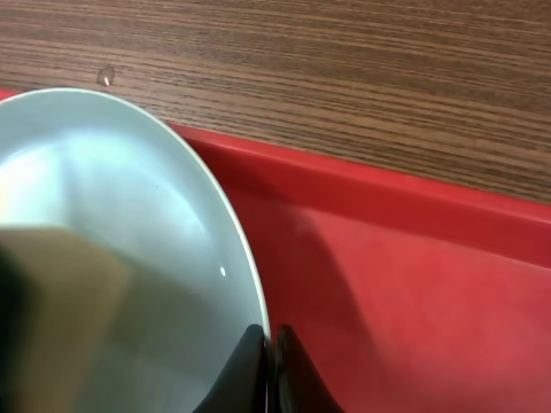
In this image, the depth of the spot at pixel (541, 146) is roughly 12.1 centimetres.
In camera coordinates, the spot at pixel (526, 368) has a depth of 10.9 centimetres.
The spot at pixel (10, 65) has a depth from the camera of 17.4 centimetres.
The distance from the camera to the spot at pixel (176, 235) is 12.0 centimetres.
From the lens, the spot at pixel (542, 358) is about 10.9 centimetres away.
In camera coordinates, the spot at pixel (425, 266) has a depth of 11.9 centimetres.
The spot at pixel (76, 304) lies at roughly 13.0 centimetres from the camera.
